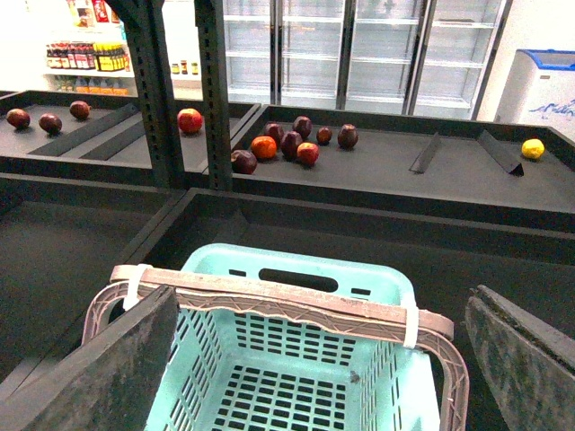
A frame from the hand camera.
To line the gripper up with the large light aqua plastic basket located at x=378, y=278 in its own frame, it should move 0.11 m to the right and 0.23 m down.
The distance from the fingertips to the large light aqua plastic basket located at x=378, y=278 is 0.38 m.
